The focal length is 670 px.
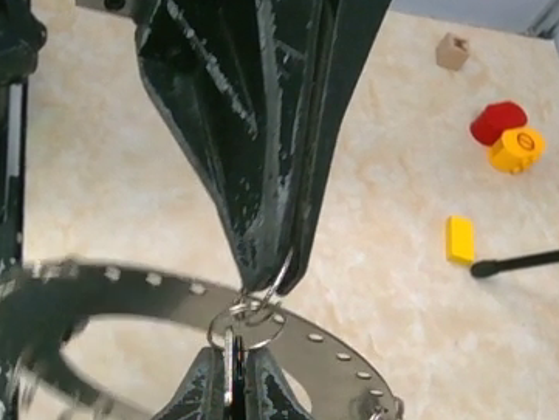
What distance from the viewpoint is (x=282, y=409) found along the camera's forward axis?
103 mm

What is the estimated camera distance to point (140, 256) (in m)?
0.57

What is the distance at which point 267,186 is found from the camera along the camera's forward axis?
0.503 feet

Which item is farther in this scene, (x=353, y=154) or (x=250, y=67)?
(x=353, y=154)

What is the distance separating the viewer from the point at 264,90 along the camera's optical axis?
16.1 cm

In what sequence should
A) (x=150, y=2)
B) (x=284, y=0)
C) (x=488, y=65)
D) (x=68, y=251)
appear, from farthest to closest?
(x=488, y=65)
(x=68, y=251)
(x=150, y=2)
(x=284, y=0)

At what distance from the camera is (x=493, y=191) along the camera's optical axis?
0.78 m

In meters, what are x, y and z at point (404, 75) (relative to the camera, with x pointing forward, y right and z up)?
(0.830, 0.150, 0.161)

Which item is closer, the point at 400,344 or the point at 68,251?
the point at 68,251

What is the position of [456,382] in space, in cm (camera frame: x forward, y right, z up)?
(61.8, 16.4, -16.0)

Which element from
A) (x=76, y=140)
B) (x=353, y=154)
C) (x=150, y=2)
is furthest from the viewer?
(x=353, y=154)

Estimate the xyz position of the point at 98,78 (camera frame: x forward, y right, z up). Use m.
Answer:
(0.663, -0.178, 0.128)

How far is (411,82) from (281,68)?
0.70 m

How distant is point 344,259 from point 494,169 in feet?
0.84

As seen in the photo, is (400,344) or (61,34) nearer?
(400,344)

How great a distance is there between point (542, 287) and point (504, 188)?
4.99 inches

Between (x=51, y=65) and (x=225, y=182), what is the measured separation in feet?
1.77

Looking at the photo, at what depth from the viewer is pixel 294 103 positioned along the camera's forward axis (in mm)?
152

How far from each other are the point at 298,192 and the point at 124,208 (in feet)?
1.52

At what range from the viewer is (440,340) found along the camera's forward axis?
25.12 inches

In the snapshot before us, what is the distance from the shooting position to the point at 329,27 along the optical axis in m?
0.15

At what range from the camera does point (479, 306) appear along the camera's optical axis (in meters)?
0.68
